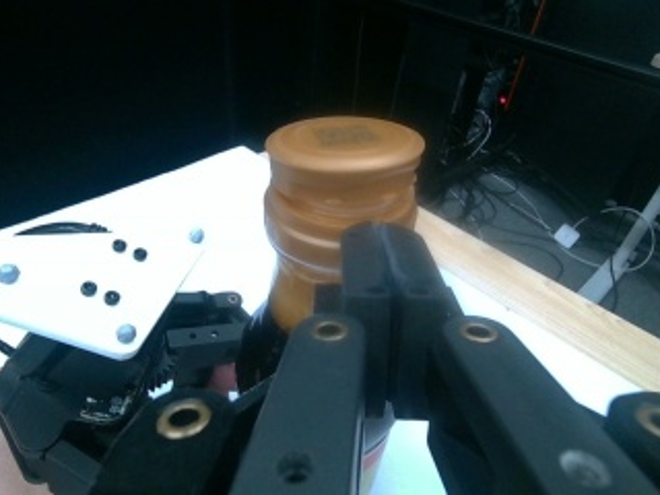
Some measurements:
more distant of the spot at pixel <85, 114> / the brown cap located at <345, 155>:
spot at pixel <85, 114>
